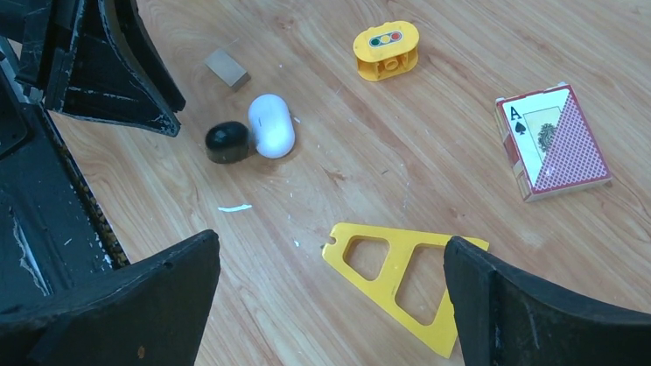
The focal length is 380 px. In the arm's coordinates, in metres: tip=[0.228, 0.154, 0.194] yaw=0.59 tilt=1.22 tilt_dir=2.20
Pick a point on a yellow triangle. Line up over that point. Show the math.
Yellow triangle: pixel (396, 279)
Where the gripper would land: (362, 286)
Error right in the picture ≈ 0.028 m
Error up in the picture ≈ 0.005 m
Picture right, in the arm's axes = (cos(yaw), sin(yaw)) = (cos(0.59), sin(0.59)) = (0.831, 0.556)
Picture up, in the arm's axes = (-sin(yaw), cos(yaw)) = (-0.556, 0.831)
Move = error right · picture right + error up · picture up = 0.028 · (0.831, 0.556) + 0.005 · (-0.556, 0.831) = (0.020, 0.020) m
Target = tip + move = (0.228, 0.154) + (0.020, 0.020) = (0.248, 0.174) m
Distance to move = √(0.020² + 0.020²) = 0.028 m
Lined up before the move (within 0.02 m)? 0.028 ≥ 0.02, so no
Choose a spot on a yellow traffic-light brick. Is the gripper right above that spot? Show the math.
Yellow traffic-light brick: pixel (387, 49)
Where the gripper would land: (362, 286)
Error right in the picture ≈ 0.029 m
Error up in the picture ≈ 0.215 m
Picture right, in the arm's axes = (cos(yaw), sin(yaw)) = (cos(0.59), sin(0.59)) = (0.831, 0.556)
Picture up, in the arm's axes = (-sin(yaw), cos(yaw)) = (-0.556, 0.831)
Move = error right · picture right + error up · picture up = 0.029 · (0.831, 0.556) + 0.215 · (-0.556, 0.831) = (-0.095, 0.195) m
Target = tip + move = (0.228, 0.154) + (-0.095, 0.195) = (0.133, 0.349) m
Distance to move = √((-0.095)² + 0.195²) = 0.217 m
Lined up (within 0.02 m)? 0.217 ≥ 0.02, so no
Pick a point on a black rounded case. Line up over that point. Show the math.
Black rounded case: pixel (227, 143)
Where the gripper would land: (362, 286)
Error right in the picture ≈ -0.119 m
Error up in the picture ≈ 0.126 m
Picture right, in the arm's axes = (cos(yaw), sin(yaw)) = (cos(0.59), sin(0.59)) = (0.831, 0.556)
Picture up, in the arm's axes = (-sin(yaw), cos(yaw)) = (-0.556, 0.831)
Move = error right · picture right + error up · picture up = -0.119 · (0.831, 0.556) + 0.126 · (-0.556, 0.831) = (-0.169, 0.039) m
Target = tip + move = (0.228, 0.154) + (-0.169, 0.039) = (0.059, 0.193) m
Distance to move = √((-0.169)² + 0.039²) = 0.173 m
Lined up before the move (within 0.02 m)? 0.173 ≥ 0.02, so no
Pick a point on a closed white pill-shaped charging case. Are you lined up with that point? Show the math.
Closed white pill-shaped charging case: pixel (271, 124)
Where the gripper would land: (362, 286)
Error right in the picture ≈ -0.082 m
Error up in the picture ≈ 0.149 m
Picture right, in the arm's axes = (cos(yaw), sin(yaw)) = (cos(0.59), sin(0.59)) = (0.831, 0.556)
Picture up, in the arm's axes = (-sin(yaw), cos(yaw)) = (-0.556, 0.831)
Move = error right · picture right + error up · picture up = -0.082 · (0.831, 0.556) + 0.149 · (-0.556, 0.831) = (-0.151, 0.078) m
Target = tip + move = (0.228, 0.154) + (-0.151, 0.078) = (0.077, 0.232) m
Distance to move = √((-0.151)² + 0.078²) = 0.170 m
Lined up (within 0.02 m)? 0.170 ≥ 0.02, so no
